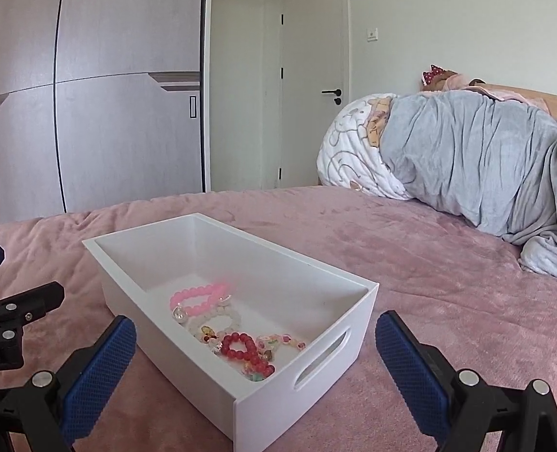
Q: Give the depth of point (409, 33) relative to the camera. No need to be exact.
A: 1.3 m.
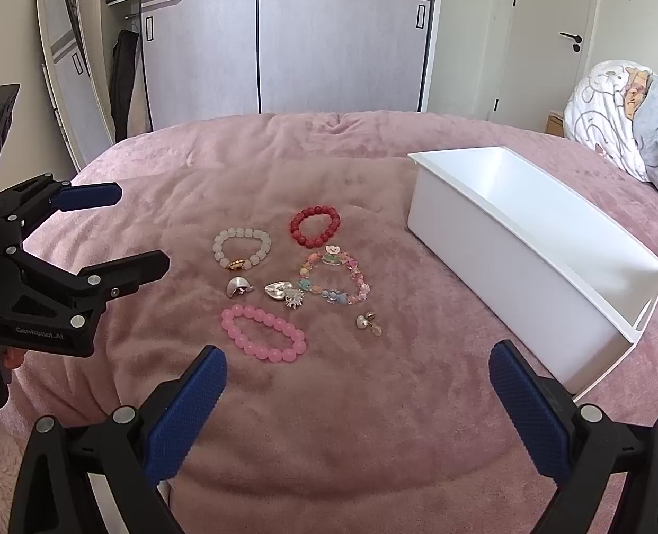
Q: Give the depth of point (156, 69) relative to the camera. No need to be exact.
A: 1.3 m.
